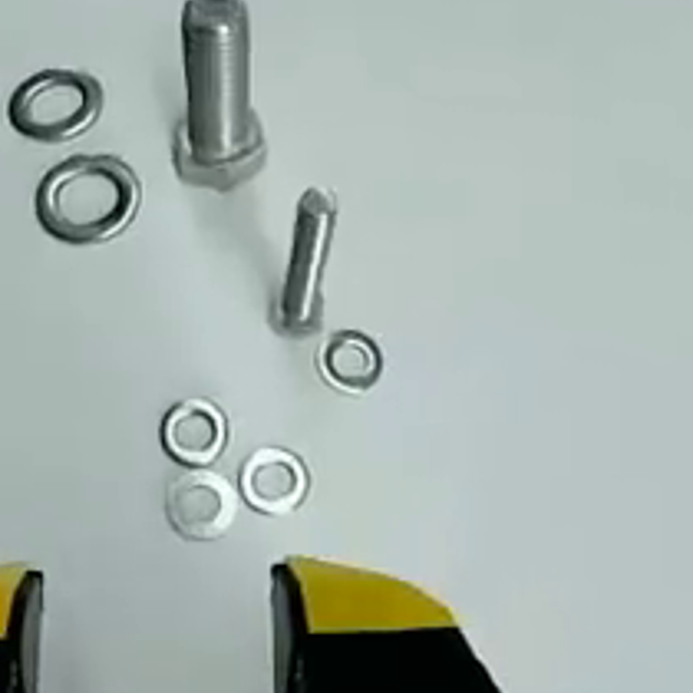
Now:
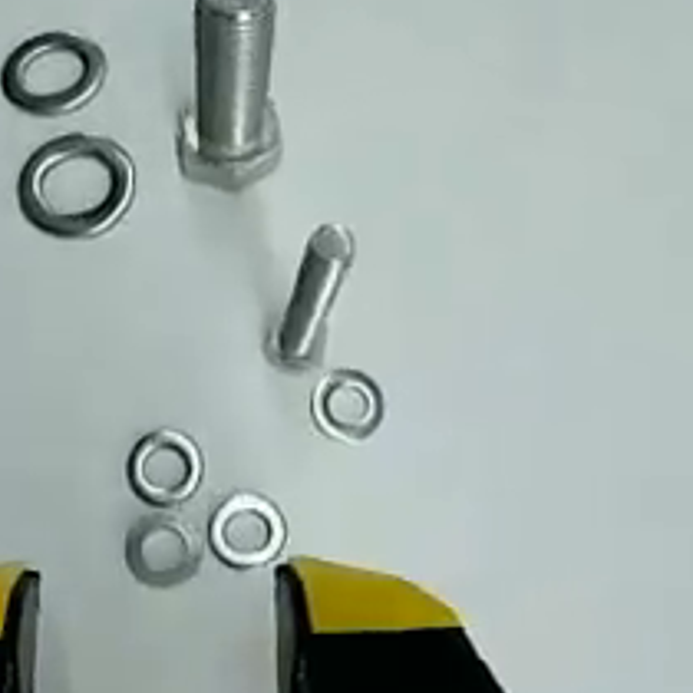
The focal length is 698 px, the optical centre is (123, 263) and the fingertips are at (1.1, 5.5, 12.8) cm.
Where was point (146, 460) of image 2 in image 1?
[176, 426]
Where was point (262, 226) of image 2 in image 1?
[256, 217]
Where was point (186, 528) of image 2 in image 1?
[217, 483]
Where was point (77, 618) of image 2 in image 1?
[90, 604]
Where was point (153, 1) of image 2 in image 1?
[140, 35]
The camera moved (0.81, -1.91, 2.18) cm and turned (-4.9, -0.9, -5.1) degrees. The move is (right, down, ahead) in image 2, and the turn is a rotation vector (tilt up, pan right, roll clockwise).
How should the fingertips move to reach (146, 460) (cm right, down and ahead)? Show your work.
Match in image 1: (176, 426)
Lens distortion: small
Corrected for the turn = (176, 426) rotated by (4.9, 0.9, 5.1) degrees = (174, 369)
Parallax in y = 369 − 460 = -91 px
Pixels from centre = 369 − 263 = 106 px
Depth = (focal length × move down − pixels from centre × move ahead) / parallax = (698 × (-1.91) − 106 × 2.18) / (-91) = (-1333.18 − 231.08) / (-91) = -1564.26 / (-91) = 17.2 cm
Right of the camera ≈ 0.6 cm
Down from the camera ≈ 5.0 cm
Offset = (right, down, depth) − fingertips = (0.6, 5.0, 17.2) − (1.1, 5.5, 12.8) = (-0.5, -0.5, 4.4) cm
Between the fingers? no
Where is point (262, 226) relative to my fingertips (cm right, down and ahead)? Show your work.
Match in image 1: (256, 217)
Lens distortion: small
Corrected for the turn = (256, 217) rotated by (4.9, 0.9, 5.1) degrees = (275, 169)
Parallax in y = 169 − 226 = -57 px
Pixels from centre = 169 − 263 = -94 px
Depth = (focal length × move down − pixels from centre × move ahead) / parallax = (698 × (-1.91) − (-94) × 2.18) / (-57) = (-1333.18 − (-204.92)) / (-57) = -1128.26 / (-57) = 19.8 cm
Right of the camera = (x − centre x) × depth / focal length = (262 − 123) × 19.8 / 698 = 3.9 cm
Down from the camera = (y − centre y) × depth / focal length = (226 − 263) × 19.8 / 698 = -1.0 cm
Offset = (right, down, depth) − fingertips = (3.9, -1.0, 19.8) − (1.1, 5.5, 12.8) = (2.8, -6.5, 7.0) cm
Between the fingers? no
